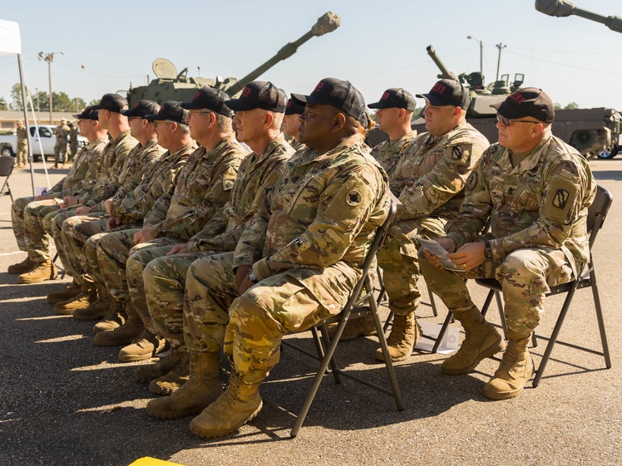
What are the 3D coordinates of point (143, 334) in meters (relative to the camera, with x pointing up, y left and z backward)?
(-0.71, 1.17, -5.07)

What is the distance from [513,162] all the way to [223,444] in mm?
2395

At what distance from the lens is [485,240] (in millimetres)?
4605

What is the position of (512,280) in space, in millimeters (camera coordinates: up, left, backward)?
(-261, -1111, -3990)

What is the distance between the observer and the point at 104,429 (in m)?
3.73

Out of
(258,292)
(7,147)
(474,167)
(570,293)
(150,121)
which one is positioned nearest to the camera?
(258,292)

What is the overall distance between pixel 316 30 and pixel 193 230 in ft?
41.0

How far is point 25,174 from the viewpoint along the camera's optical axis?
24.0 metres

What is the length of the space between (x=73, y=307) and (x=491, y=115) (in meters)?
15.7

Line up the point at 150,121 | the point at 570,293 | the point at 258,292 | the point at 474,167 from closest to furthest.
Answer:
the point at 258,292
the point at 570,293
the point at 474,167
the point at 150,121

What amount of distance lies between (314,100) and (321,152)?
280 millimetres

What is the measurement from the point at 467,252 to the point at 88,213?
146 inches

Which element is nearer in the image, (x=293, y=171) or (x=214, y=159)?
(x=293, y=171)

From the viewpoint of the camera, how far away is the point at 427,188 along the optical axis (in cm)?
499

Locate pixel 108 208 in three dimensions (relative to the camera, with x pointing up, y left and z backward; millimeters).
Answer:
(198, 1663, -5973)

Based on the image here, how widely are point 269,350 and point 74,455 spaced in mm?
1039

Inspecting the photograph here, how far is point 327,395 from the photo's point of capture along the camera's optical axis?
419cm

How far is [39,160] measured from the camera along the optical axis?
3297 cm

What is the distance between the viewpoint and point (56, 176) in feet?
73.2

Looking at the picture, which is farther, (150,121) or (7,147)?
(7,147)

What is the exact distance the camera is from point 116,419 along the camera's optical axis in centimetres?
387

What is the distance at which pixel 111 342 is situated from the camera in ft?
17.0

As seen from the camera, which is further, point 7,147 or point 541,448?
point 7,147
